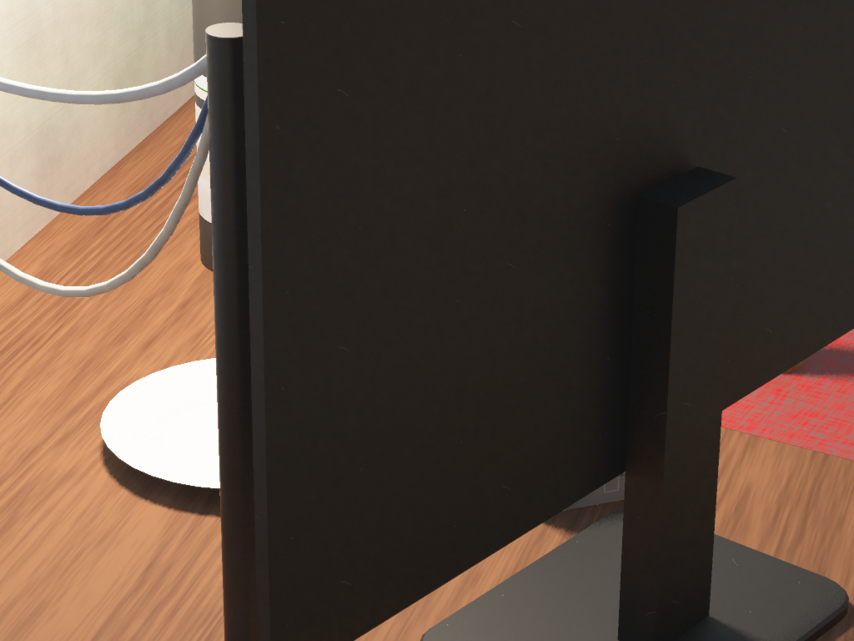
What's the depth to the spot at pixel (161, 273)? A rough figure will do.
1.9 m
Measure how far the spot at pixel (605, 587) and the spot at pixel (161, 273) are from each other. A rough figure will do.
0.6 m
I need to know: is the spot at pixel (289, 214) over 2 m from the camera? Answer yes or no.
No
How far away does the spot at pixel (605, 587) sit from the point where this was shot? A rough figure will do.
1.5 m
Is the separation between the spot at pixel (434, 396) and the camera under 0.5 m? Answer yes or no.
No
Which one is less deep in the scene, the spot at pixel (207, 324) or the spot at pixel (851, 594)?
The spot at pixel (851, 594)
